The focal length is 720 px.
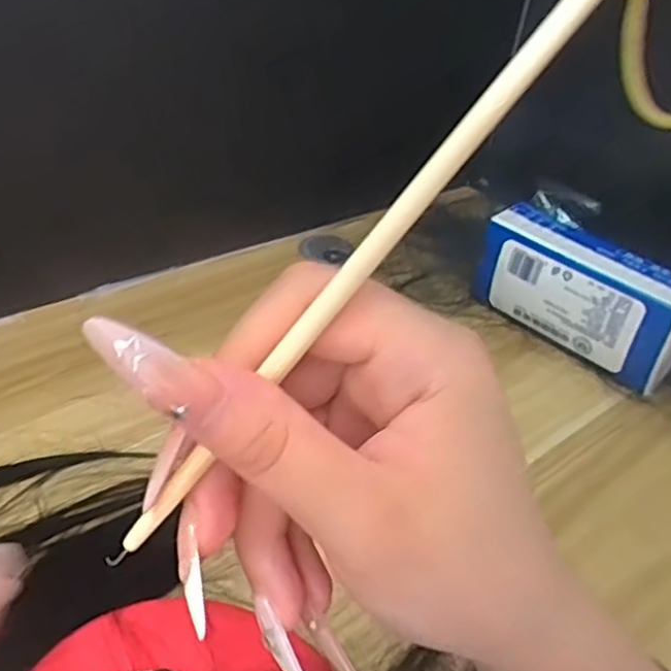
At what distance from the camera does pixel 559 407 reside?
1.944 feet

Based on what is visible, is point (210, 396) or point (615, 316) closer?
point (210, 396)

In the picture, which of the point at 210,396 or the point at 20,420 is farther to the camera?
the point at 20,420

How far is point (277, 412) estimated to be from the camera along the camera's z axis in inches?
6.01

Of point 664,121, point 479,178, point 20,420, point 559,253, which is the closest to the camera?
point 664,121

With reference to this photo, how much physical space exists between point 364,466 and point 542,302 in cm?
50.8

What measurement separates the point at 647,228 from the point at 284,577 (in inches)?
28.81

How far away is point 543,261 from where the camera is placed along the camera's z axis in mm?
623

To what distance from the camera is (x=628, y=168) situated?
745 millimetres

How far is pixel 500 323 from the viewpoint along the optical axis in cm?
67.5

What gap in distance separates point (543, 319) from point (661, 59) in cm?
46.5

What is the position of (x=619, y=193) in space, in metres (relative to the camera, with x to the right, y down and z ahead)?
(0.301, -0.151, 0.780)

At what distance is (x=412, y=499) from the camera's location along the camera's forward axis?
161mm

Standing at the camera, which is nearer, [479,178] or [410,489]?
[410,489]

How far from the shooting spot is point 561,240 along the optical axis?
0.63 m

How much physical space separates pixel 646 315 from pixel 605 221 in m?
0.28

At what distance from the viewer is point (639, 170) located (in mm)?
735

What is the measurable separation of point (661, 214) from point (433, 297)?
26.2 cm

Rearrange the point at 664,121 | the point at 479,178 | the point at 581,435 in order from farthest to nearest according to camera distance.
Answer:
the point at 479,178, the point at 581,435, the point at 664,121

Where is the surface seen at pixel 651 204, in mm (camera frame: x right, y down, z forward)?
(325, -135, 758)

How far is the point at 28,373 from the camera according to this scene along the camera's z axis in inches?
20.51

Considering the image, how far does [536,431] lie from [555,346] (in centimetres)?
10.6

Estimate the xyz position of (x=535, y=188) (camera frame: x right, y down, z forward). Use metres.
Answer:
(0.237, -0.175, 0.867)
